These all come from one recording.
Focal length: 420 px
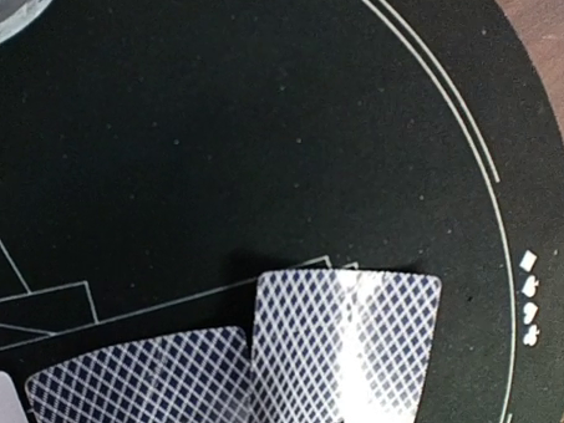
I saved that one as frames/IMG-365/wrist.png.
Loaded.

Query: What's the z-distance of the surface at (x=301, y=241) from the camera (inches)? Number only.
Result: 4.5
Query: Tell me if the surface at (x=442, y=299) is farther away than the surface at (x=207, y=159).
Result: Yes.
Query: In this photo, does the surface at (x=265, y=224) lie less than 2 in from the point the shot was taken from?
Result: No.
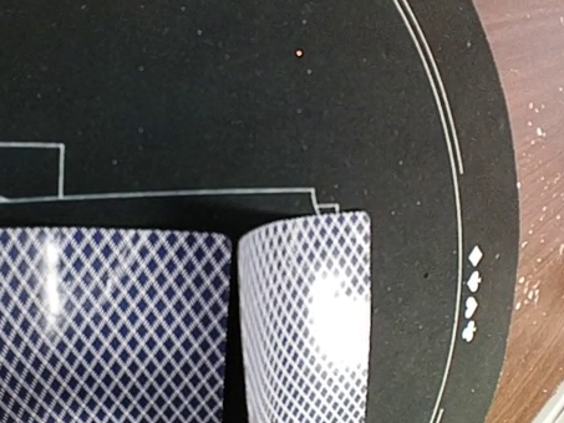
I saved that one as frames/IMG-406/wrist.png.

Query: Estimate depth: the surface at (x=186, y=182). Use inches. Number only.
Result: 3.8
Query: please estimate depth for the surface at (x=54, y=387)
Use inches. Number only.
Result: 3.0
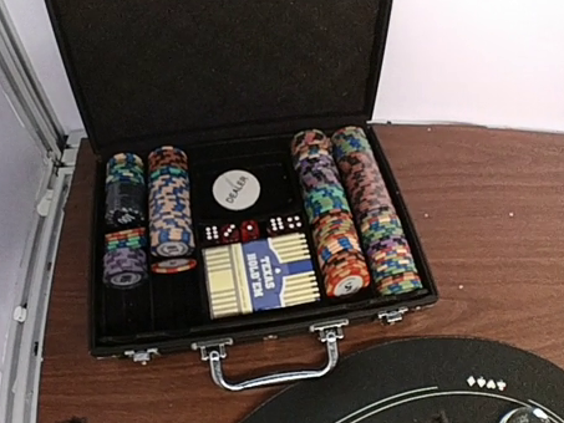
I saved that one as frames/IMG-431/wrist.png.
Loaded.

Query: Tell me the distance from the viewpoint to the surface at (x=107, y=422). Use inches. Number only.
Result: 11.6
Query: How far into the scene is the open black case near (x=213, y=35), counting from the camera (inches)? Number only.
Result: 13.4
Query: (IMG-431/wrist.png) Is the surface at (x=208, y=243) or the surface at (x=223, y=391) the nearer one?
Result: surface at (x=223, y=391)
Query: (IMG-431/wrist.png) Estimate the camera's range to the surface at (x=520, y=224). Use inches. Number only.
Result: 16.7
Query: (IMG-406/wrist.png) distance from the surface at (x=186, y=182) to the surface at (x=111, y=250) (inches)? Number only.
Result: 0.9
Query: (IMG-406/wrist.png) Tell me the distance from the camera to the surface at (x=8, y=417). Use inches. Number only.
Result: 2.7
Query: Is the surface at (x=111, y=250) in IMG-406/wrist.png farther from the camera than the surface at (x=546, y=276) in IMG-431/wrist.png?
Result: No.
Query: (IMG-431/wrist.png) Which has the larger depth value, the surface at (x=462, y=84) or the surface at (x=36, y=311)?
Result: surface at (x=462, y=84)
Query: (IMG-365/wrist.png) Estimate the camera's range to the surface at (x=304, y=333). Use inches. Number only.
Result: 4.4
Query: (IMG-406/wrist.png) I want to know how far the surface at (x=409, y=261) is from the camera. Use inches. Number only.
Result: 5.4
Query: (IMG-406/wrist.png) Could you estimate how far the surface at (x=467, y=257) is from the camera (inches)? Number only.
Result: 6.1
